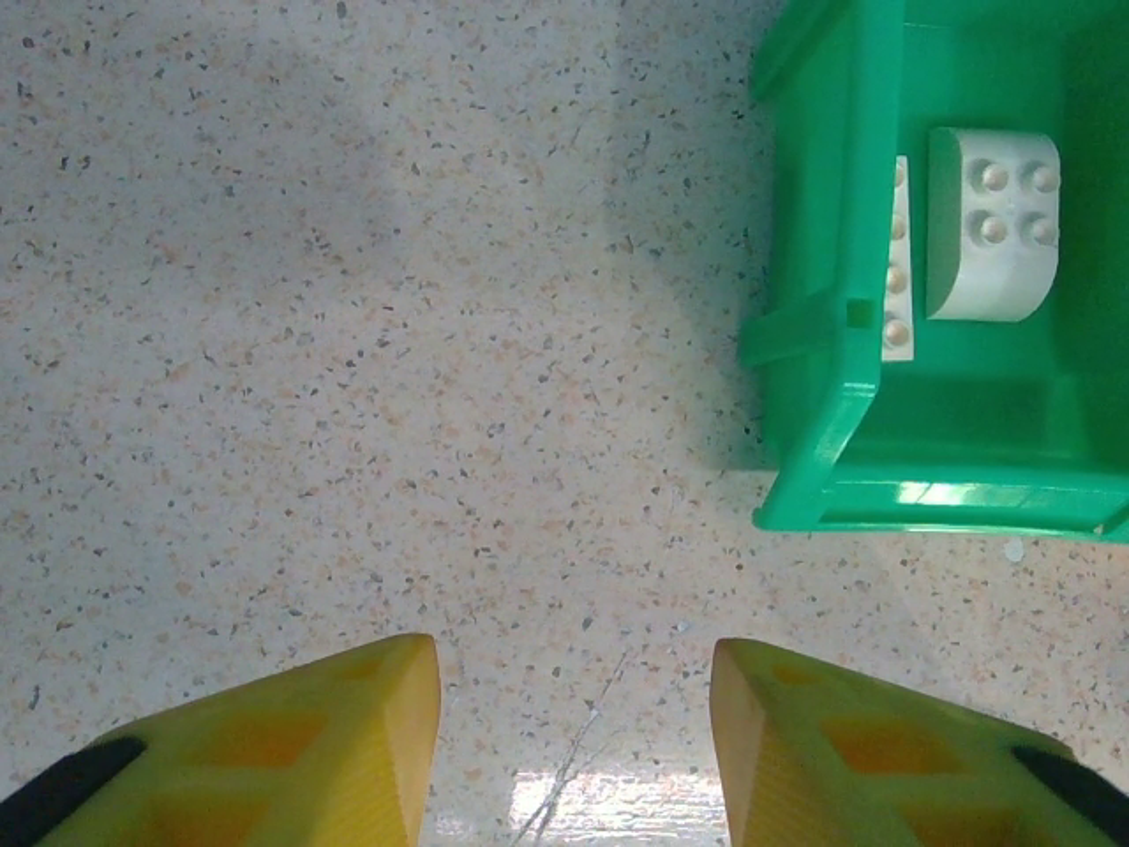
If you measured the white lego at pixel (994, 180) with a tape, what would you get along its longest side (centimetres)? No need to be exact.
6 cm.
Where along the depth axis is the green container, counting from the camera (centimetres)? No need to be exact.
23 cm.
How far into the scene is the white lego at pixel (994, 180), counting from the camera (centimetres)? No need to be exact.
21 cm.
